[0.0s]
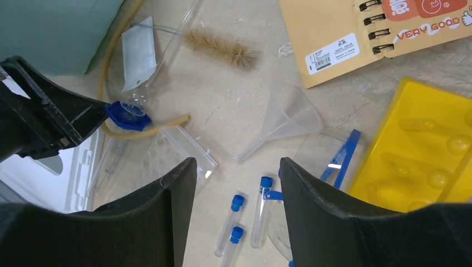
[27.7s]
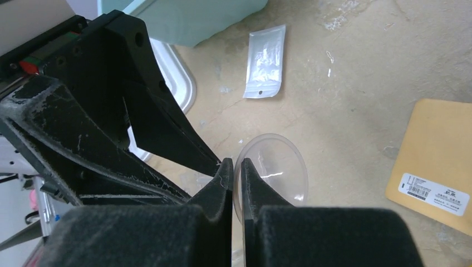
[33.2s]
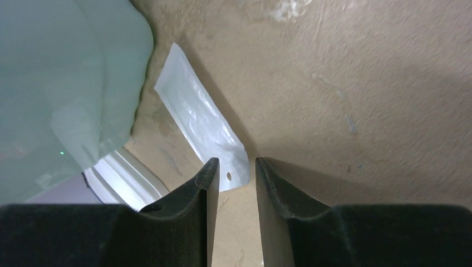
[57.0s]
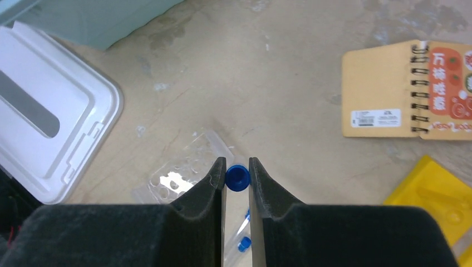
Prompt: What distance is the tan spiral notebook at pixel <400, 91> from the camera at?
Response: 26.2 centimeters

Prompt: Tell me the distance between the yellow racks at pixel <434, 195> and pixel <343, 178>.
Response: 9.4 centimeters

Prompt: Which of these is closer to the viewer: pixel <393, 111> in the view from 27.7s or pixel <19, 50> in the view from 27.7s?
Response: Pixel <19, 50> in the view from 27.7s

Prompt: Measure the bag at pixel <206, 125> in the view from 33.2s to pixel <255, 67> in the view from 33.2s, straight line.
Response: 5.9 centimeters

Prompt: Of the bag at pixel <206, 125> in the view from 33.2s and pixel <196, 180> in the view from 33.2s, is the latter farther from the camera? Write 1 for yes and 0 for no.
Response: 0

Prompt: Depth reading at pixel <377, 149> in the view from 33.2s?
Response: 10.2 centimeters

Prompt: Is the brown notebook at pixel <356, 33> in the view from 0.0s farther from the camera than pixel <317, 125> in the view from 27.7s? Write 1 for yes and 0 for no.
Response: 0

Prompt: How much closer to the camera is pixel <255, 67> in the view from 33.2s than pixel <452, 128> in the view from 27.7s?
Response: 8.3 centimeters

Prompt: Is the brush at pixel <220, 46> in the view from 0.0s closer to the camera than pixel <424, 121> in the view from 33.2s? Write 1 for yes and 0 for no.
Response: 0

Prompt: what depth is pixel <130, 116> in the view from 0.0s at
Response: 32.2 centimeters

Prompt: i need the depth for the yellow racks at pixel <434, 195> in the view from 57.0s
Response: 26.1 centimeters

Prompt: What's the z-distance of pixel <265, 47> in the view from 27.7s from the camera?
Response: 33.3 centimeters

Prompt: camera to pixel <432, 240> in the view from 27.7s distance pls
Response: 22.4 centimeters

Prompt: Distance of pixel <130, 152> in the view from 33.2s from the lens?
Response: 30.2 centimeters

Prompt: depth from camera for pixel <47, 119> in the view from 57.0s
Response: 36.6 centimeters

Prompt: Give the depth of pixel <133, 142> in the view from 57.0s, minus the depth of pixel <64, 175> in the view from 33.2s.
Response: 14.4 centimeters

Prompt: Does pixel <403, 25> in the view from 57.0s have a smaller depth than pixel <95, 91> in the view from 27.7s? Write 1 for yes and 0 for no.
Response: 0

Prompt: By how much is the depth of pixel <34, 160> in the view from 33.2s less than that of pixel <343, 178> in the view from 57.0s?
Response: 13.3 centimeters

